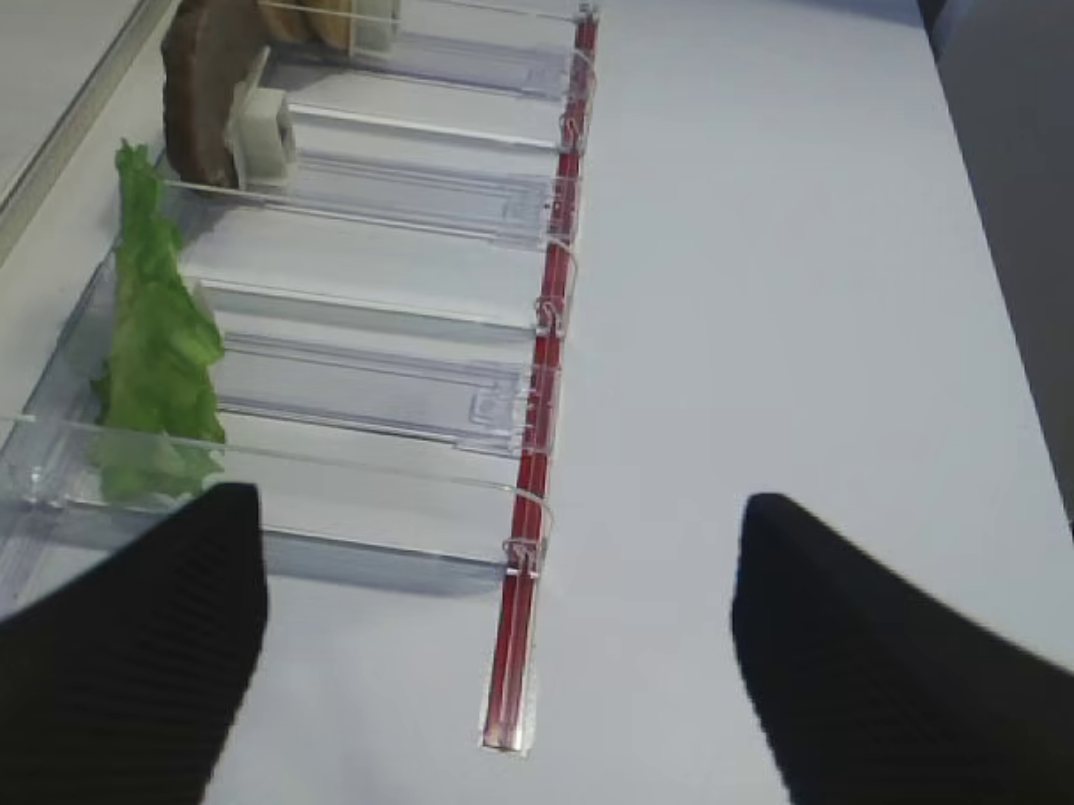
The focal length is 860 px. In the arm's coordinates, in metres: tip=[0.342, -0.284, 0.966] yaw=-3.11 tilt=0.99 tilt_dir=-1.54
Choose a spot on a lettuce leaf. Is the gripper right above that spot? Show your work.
Lettuce leaf: pixel (156, 388)
Spot straight below the gripper: (507, 763)
Error right in the image ≈ -0.108 m
Error up in the image ≈ 0.096 m
Image right, in the arm's axes = (cos(yaw), sin(yaw)) = (cos(-3.11), sin(-3.11)) = (-1.000, -0.032)
Image up, in the arm's axes = (-sin(yaw), cos(yaw)) = (0.032, -1.000)
Move = error right × image right + error up × image up = -0.108 × (-1.000, -0.032) + 0.096 × (0.032, -1.000) = (0.111, -0.093) m
Goal = tip + move = (0.342, -0.284) + (0.111, -0.093) = (0.453, -0.377) m
Length of the move = √(0.111² + (-0.093)²) = 0.145 m
Lined up (within 0.02 m)? 0.145 ≥ 0.02, so no
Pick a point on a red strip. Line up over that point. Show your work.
Red strip: pixel (517, 605)
Spot straight below the gripper: (507, 763)
Error right in the image ≈ 0.004 m
Error up in the image ≈ 0.048 m
Image right, in the arm's axes = (cos(yaw), sin(yaw)) = (cos(-3.11), sin(-3.11)) = (-1.000, -0.032)
Image up, in the arm's axes = (-sin(yaw), cos(yaw)) = (0.032, -1.000)
Move = error right × image right + error up × image up = 0.004 × (-1.000, -0.032) + 0.048 × (0.032, -1.000) = (-0.002, -0.048) m
Goal = tip + move = (0.342, -0.284) + (-0.002, -0.048) = (0.340, -0.332) m
Length of the move = √((-0.002)² + (-0.048)²) = 0.048 m
Lined up before the move (within 0.02 m)? 0.048 ≥ 0.02, so no
